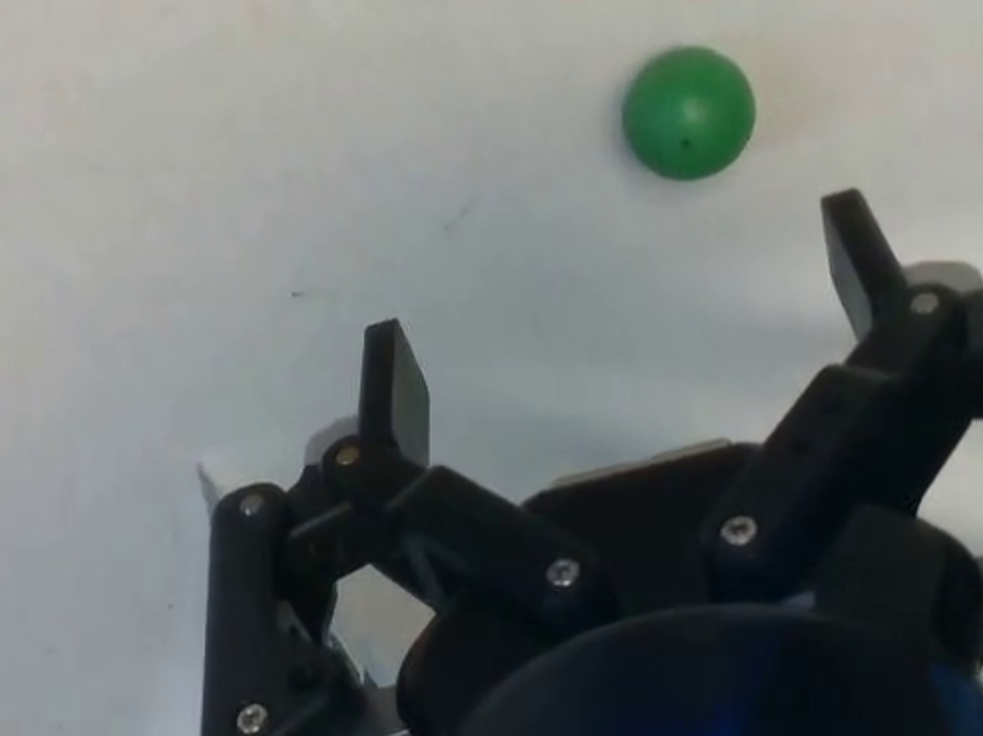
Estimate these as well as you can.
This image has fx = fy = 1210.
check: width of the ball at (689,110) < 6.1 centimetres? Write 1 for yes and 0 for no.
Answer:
1
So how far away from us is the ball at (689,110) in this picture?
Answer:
about 39.8 centimetres
